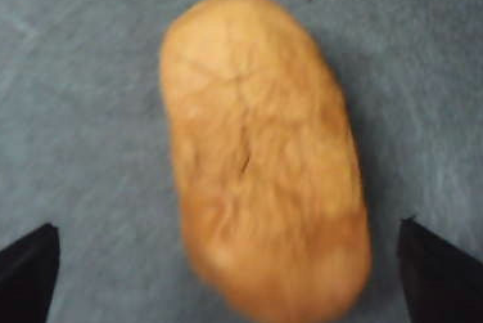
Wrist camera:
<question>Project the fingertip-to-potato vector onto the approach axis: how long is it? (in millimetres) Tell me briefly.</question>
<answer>27 millimetres more.</answer>
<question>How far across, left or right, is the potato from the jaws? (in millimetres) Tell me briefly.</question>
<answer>8 millimetres right, approximately.</answer>
